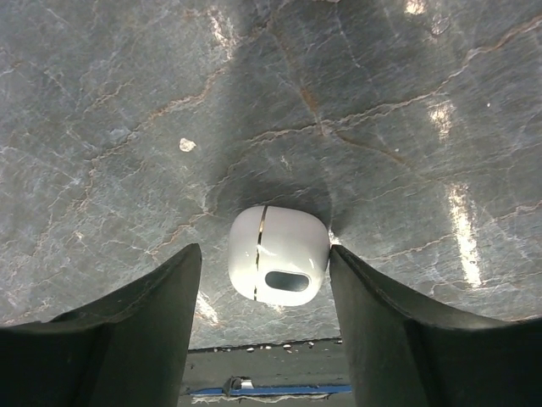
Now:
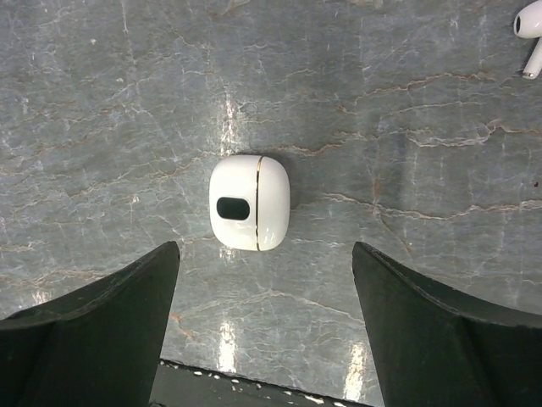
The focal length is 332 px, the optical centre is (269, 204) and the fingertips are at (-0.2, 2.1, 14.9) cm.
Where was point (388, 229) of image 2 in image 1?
[355, 145]
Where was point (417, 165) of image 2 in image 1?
[349, 35]
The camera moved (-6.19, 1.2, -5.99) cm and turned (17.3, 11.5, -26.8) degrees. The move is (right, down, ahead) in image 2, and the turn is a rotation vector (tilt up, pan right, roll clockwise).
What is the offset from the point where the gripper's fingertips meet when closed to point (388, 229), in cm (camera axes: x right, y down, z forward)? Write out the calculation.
Match in image 1: (355, 145)
Lens distortion: small
Corrected for the turn = (355, 145) rotated by (-17.3, -11.5, 26.8) degrees = (283, 272)
Disparity in x = 283 − 388 = -105 px
Pixels from centre = 283 − 269 = 14 px
Depth = (focal length × move right − pixels from centre × move ahead) / disparity = (332 × (-6.19) − 14 × (-5.99)) / (-105) = (-2055.08 − (-83.86)) / (-105) = -1971.22 / (-105) = 18.8 cm
Right of the camera = (x − centre x) × depth / focal length = (388 − 269) × 18.8 / 332 = 6.7 cm
Down from the camera = (y − centre y) × depth / focal length = (229 − 204) × 18.8 / 332 = 1.4 cm
Offset = (right, down, depth) − fingertips = (6.7, 1.4, 18.8) − (-0.2, 2.1, 14.9) = (6.9, -0.7, 3.9) cm
If I closed now, would that point be between the fingertips? no
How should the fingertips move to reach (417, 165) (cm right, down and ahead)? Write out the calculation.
Match in image 1: (349, 35)
Lens distortion: small
Corrected for the turn = (349, 35) rotated by (-17.3, -11.5, 26.8) degrees = (317, 181)
Disparity in x = 317 − 417 = -100 px
Pixels from centre = 317 − 269 = 48 px
Depth = (focal length × move right − pixels from centre × move ahead) / disparity = (332 × (-6.19) − 48 × (-5.99)) / (-100) = (-2055.08 − (-287.52)) / (-100) = -1767.56 / (-100) = 17.7 cm
Right of the camera = (x − centre x) × depth / focal length = (417 − 269) × 17.7 / 332 = 7.9 cm
Down from the camera = (y − centre y) × depth / focal length = (165 − 204) × 17.7 / 332 = -2.1 cm
Offset = (right, down, depth) − fingertips = (7.9, -2.1, 17.7) − (-0.2, 2.1, 14.9) = (8.1, -4.2, 2.8) cm
If I closed now, would that point be between the fingertips? no
